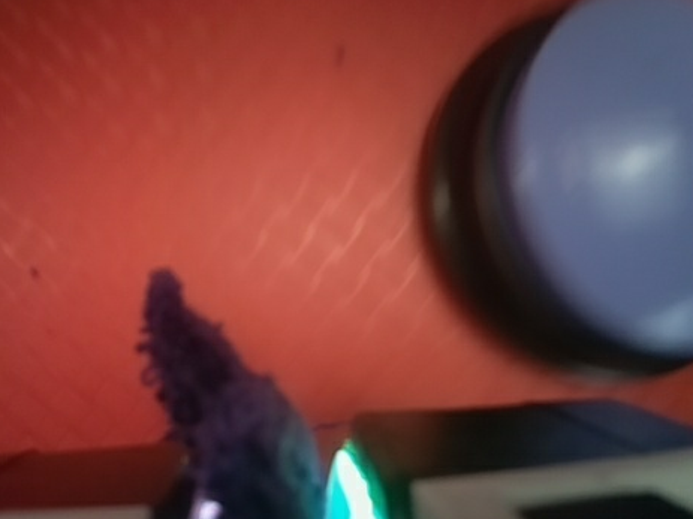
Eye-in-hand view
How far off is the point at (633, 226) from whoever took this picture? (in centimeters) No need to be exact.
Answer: 10 cm
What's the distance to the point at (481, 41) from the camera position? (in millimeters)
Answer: 135 mm
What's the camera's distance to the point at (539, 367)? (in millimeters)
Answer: 129 mm
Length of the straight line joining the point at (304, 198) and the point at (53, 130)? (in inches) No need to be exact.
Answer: 3 in
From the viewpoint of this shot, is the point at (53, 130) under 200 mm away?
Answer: yes
